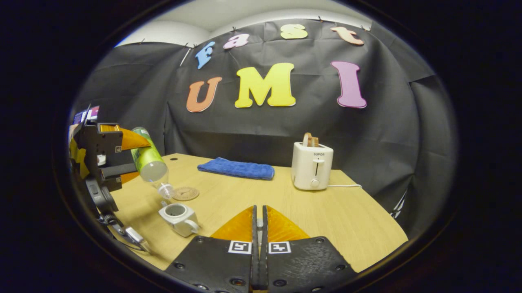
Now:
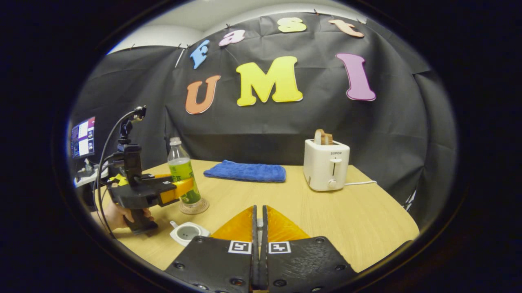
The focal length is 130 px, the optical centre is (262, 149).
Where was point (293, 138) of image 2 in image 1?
[284, 140]
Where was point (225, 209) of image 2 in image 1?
[213, 198]
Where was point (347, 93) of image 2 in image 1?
[338, 100]
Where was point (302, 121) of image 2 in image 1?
[294, 125]
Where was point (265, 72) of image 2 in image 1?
[263, 77]
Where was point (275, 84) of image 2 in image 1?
[271, 88]
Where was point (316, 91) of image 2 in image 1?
[309, 97]
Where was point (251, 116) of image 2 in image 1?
[246, 118]
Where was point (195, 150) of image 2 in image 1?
[192, 146]
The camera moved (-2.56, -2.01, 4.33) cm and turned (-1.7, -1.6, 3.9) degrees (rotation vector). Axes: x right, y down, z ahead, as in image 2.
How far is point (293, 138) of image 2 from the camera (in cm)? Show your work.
In image 1: (284, 140)
Lens distortion: small
Without the rotation = (284, 140) rotated by (1.7, 1.6, -3.9) degrees = (287, 134)
Shift in x = 287 − 293 = -6 px, too small to triangulate
Depth by eye ≈ 60.2 cm
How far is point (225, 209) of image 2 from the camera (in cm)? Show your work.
In image 1: (213, 198)
Lens distortion: too large to triangulate
Depth by eye ≈ 31.4 cm
